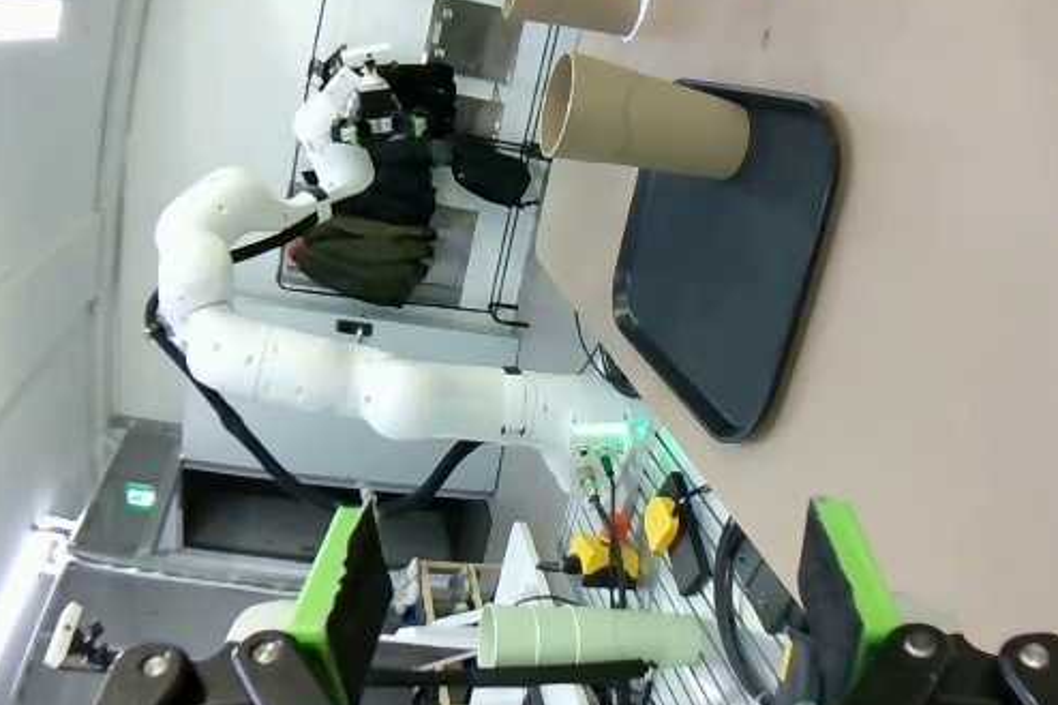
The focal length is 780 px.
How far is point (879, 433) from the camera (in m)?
0.427
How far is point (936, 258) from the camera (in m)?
0.400
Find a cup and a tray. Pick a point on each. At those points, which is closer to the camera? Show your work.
Cup: at (609, 112), depth ≈ 56.7 cm
Tray: at (714, 281), depth ≈ 64.6 cm
Compare the depths: 56.7 < 64.6
Answer: cup
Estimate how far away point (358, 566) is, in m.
0.123
